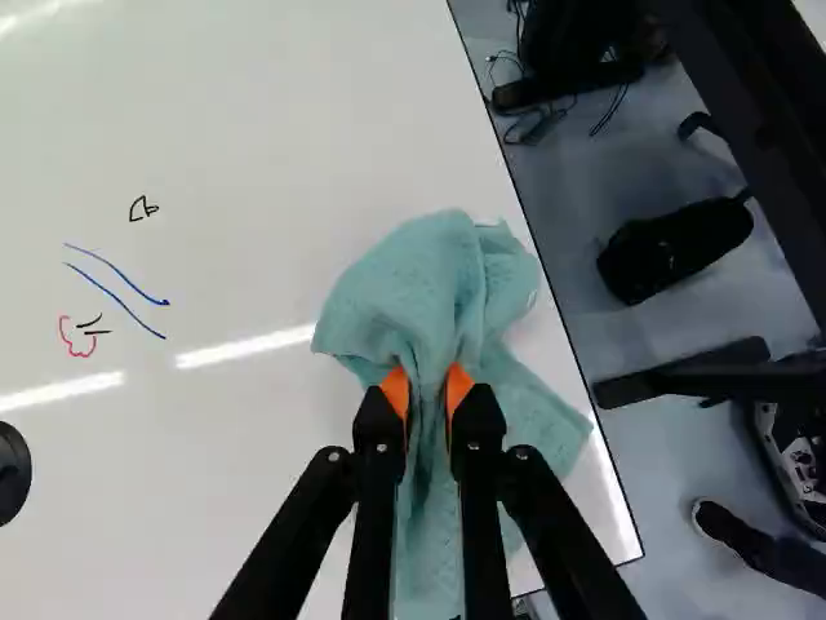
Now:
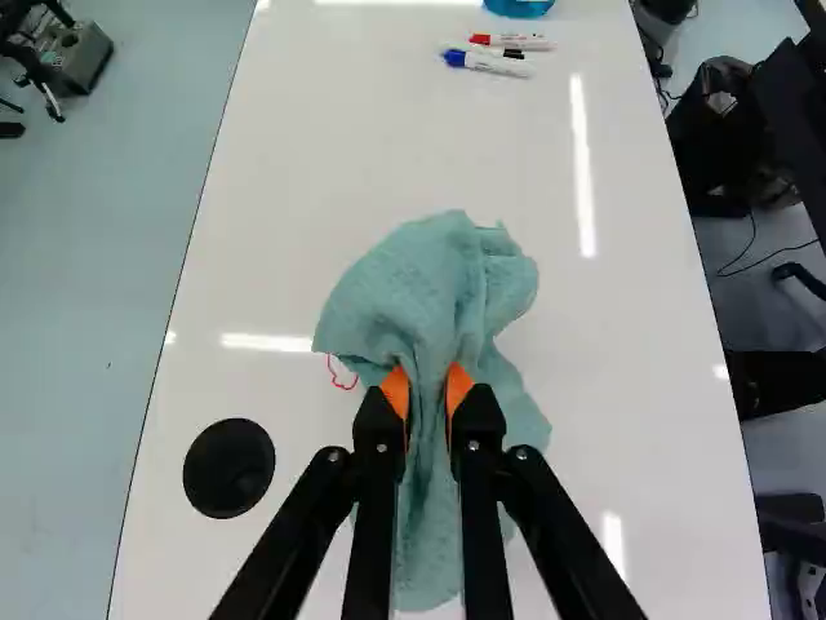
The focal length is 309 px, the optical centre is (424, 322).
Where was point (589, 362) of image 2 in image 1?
[363, 244]
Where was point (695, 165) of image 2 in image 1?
[572, 32]
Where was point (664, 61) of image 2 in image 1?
out of view
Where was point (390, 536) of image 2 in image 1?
on the gripper
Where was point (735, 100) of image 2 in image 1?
out of view
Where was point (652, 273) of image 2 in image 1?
[424, 121]
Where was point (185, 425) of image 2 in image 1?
out of view
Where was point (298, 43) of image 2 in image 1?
out of view
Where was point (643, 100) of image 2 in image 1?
out of view
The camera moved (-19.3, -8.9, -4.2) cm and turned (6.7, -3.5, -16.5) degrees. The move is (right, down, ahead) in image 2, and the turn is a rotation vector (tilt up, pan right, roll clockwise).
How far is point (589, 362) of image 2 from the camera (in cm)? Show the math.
In image 1: (363, 244)
Lens distortion: small
With the camera's turn undone = (363, 244) rotated by (-6.7, 3.5, 16.5) degrees = (402, 271)
Parallax in x = 402 - 589 = -187 px
Pixels from centre = 402 - 424 = -22 px
Depth = (focal length · move right - pixels from centre · move ahead) / parallax = (309 · (-19.3) - (-22) · (-4.2)) / (-187) = (-5963.7 - 92.4) / (-187) = -6056.1 / (-187) = 32.4 cm
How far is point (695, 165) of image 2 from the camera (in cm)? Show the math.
In image 1: (572, 32)
Lens distortion: small
With the camera's turn undone = (572, 32) rotated by (-6.7, 3.5, 16.5) degrees = (650, 136)
Parallax in x = 650 - 695 = -45 px
Pixels from centre = 650 - 424 = 226 px
Depth = (focal length · move right - pixels from centre · move ahead) / parallax = (309 · (-19.3) - 226 · (-4.2)) / (-45) = (-5963.7 - (-949.2)) / (-45) = -5014.5 / (-45) = 111.4 cm
